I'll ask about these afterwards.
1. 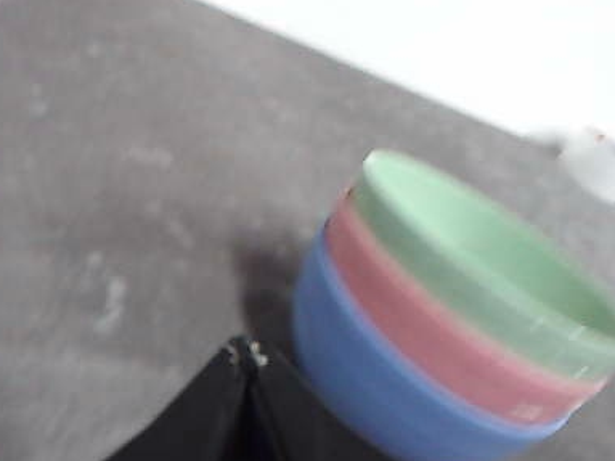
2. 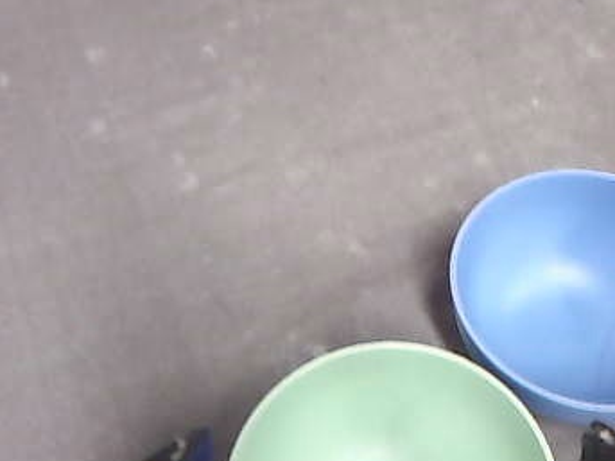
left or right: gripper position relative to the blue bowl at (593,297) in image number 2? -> Left
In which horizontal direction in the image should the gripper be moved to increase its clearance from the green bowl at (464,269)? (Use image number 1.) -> Left
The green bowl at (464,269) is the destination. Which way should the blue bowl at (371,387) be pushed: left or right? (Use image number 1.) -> Right
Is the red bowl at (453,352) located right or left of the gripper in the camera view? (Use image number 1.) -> Right
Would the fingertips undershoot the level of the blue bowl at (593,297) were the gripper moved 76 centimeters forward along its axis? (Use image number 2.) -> Nope
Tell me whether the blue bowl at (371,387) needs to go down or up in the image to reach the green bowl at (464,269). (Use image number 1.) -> Up
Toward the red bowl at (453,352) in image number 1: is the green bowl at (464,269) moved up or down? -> Down
